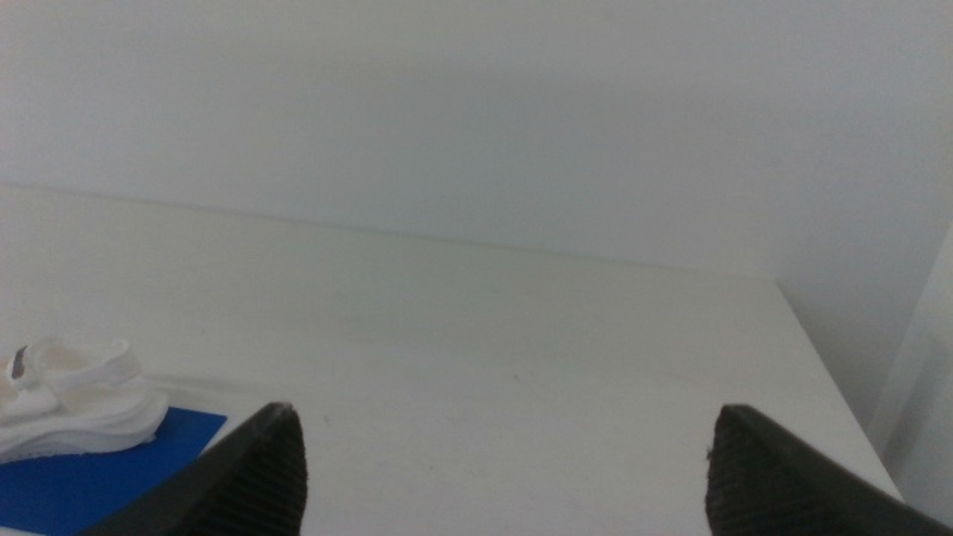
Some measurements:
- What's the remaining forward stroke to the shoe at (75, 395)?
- 22 centimetres along the approach axis.
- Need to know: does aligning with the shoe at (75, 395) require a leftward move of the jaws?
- Yep.
